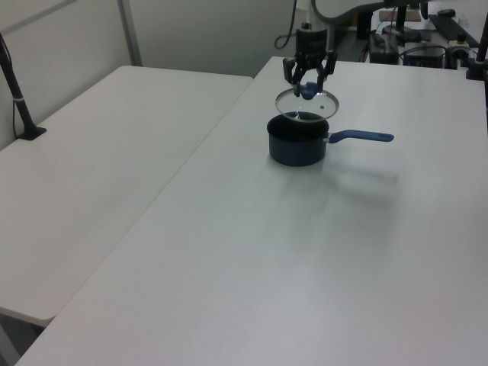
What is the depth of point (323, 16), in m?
0.953
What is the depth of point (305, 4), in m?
1.050
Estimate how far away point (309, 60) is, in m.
1.148
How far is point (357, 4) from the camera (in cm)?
91.5
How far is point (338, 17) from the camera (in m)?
0.944
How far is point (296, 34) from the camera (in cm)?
112.3
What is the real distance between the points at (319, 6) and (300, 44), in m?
0.180
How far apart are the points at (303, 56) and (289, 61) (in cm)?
3.5
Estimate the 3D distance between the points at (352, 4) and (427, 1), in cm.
13.8
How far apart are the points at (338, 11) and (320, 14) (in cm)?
4.0
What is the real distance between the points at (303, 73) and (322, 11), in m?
0.234
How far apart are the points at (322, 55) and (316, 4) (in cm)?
22.6
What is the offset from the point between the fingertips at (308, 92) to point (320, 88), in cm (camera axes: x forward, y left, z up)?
-0.5, -3.1, 0.9
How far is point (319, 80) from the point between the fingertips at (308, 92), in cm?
4.1
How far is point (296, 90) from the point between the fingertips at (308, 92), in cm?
4.2
